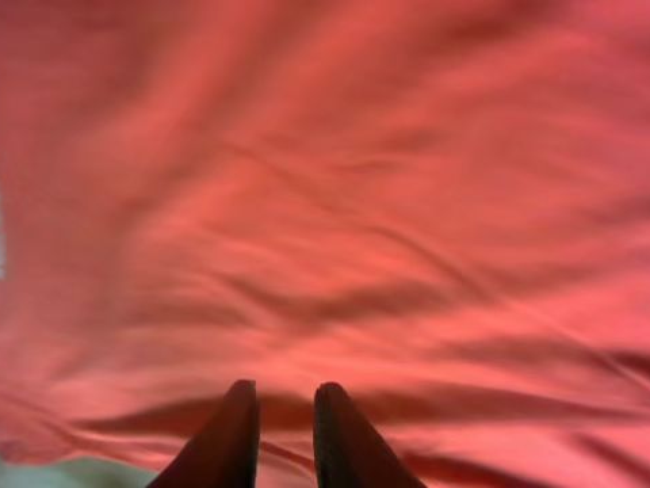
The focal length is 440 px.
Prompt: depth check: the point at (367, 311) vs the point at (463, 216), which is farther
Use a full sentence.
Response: Between the point at (367, 311) and the point at (463, 216), the more distant from the lens is the point at (367, 311).

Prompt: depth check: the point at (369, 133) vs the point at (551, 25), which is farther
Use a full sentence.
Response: Between the point at (369, 133) and the point at (551, 25), the more distant from the lens is the point at (369, 133).

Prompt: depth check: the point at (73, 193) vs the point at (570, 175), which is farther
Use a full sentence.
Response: Between the point at (73, 193) and the point at (570, 175), the more distant from the lens is the point at (73, 193).

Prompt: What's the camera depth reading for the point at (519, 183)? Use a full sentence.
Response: By my estimate, the point at (519, 183) is 17.9 centimetres from the camera.

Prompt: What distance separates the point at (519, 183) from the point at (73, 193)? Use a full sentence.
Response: The segment joining the point at (519, 183) and the point at (73, 193) has a length of 20.8 centimetres.

